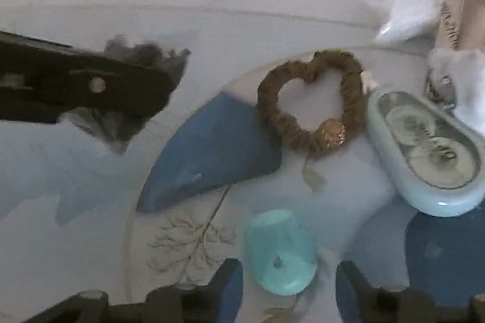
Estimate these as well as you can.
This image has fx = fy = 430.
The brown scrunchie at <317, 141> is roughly 5.8 centimeters across.
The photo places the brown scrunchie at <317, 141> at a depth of 22.3 centimeters.
